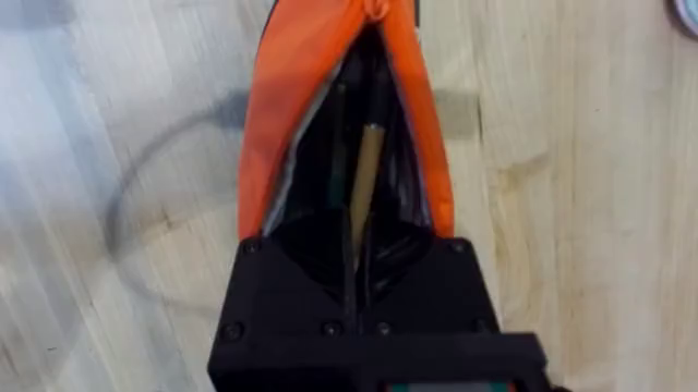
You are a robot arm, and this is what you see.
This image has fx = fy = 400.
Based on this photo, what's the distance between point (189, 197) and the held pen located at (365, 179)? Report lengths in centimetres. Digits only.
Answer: 12.9
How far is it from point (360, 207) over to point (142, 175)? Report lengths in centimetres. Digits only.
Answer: 14.7
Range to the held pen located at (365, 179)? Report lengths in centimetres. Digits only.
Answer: 18.3
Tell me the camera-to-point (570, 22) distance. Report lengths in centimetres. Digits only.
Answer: 25.3
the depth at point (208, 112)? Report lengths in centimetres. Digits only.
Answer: 24.0
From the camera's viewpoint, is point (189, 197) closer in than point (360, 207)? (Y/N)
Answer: N
